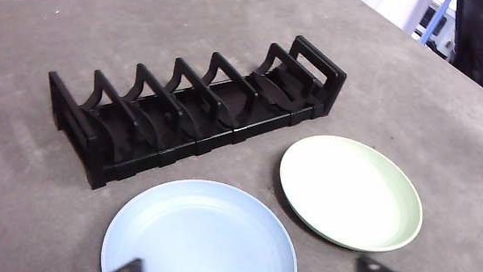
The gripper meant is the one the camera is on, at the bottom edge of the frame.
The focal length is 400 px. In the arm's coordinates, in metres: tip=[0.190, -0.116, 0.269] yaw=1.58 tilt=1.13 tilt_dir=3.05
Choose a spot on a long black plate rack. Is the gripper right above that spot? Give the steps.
Long black plate rack: pixel (127, 136)
Going straight down, the gripper lands: below the picture
Error right in the picture ≈ -0.106 m
Error up in the picture ≈ 0.317 m
Picture right, in the arm's axes = (cos(yaw), sin(yaw)) = (cos(1.58), sin(1.58)) = (-0.009, 1.000)
Picture up, in the arm's axes = (-sin(yaw), cos(yaw)) = (-1.000, -0.009)
Move = error right · picture right + error up · picture up = -0.106 · (-0.009, 1.000) + 0.317 · (-1.000, -0.009) = (-0.316, -0.109) m
New position = tip + move = (0.190, -0.116) + (-0.316, -0.109) = (-0.126, -0.225) m
Length of the move = √((-0.316)² + (-0.109)²) = 0.334 m
Lined up (within 0.02 m)? 0.334 ≥ 0.02, so no
